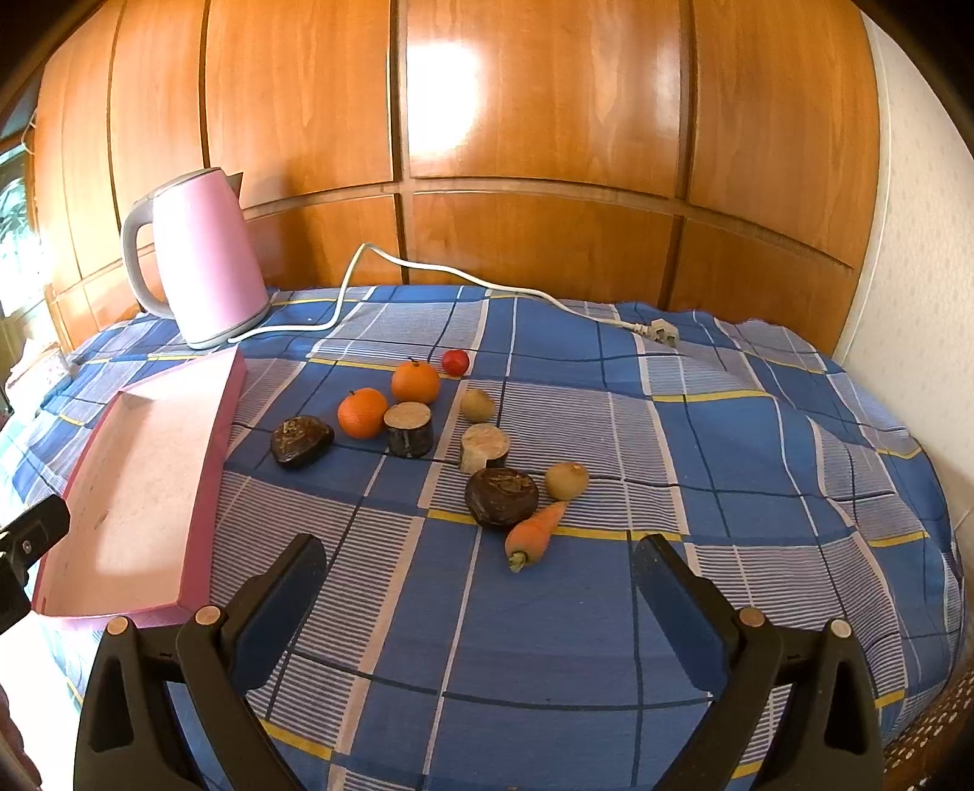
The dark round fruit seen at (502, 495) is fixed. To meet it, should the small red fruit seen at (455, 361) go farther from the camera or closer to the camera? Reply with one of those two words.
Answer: closer
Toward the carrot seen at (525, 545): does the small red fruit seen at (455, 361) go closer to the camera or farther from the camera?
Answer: closer
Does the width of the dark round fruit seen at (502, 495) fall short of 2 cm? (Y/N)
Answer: N
